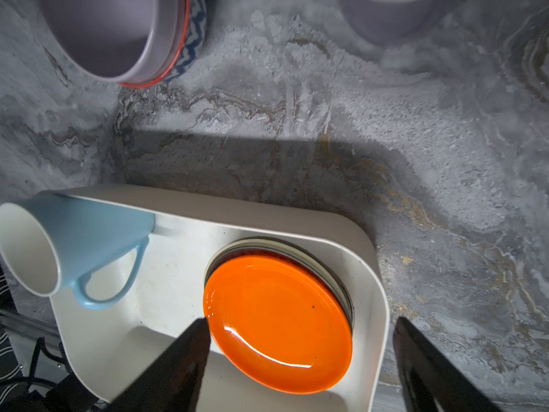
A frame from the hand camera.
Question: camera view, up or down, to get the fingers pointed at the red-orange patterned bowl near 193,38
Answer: up

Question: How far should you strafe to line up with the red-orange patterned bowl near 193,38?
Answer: left 8.0 centimeters

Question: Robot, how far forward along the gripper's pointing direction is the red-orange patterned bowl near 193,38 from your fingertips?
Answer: 14.9 centimeters

